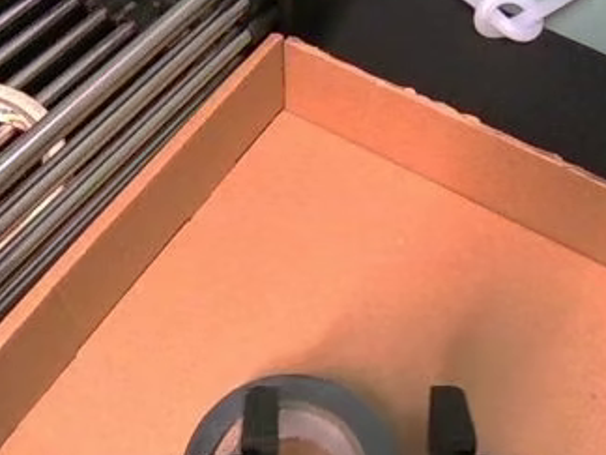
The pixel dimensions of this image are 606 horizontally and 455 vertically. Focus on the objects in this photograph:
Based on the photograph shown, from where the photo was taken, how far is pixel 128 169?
0.799 ft

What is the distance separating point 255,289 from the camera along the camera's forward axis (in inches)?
10.30

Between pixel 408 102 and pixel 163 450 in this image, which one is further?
pixel 408 102

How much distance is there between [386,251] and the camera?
0.885 feet

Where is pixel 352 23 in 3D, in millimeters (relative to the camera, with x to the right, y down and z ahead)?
(23, -94, 334)

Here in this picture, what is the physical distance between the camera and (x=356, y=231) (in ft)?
0.901

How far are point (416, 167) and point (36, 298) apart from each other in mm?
146

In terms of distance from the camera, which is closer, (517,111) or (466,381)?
(466,381)

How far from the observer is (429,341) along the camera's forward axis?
25.1 centimetres

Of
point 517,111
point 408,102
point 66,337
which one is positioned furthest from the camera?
point 517,111

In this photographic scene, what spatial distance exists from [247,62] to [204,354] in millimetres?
105

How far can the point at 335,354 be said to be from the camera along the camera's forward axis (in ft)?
0.814

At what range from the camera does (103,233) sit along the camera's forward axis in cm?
23.1

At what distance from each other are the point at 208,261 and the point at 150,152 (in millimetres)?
45

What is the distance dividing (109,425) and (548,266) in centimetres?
16.0

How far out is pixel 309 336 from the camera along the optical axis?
0.252 meters

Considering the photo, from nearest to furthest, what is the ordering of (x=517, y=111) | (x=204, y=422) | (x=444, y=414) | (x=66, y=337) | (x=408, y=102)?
(x=444, y=414) → (x=204, y=422) → (x=66, y=337) → (x=408, y=102) → (x=517, y=111)

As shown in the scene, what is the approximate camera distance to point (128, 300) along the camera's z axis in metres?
0.259

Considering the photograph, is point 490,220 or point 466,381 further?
point 490,220

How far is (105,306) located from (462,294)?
4.85 inches

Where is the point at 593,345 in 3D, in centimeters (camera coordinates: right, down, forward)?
(9.9, 4.0, 24.9)

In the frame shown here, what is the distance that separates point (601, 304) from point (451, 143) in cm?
7.8

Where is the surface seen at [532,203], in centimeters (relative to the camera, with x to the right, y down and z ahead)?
(8.3, -0.9, 26.3)
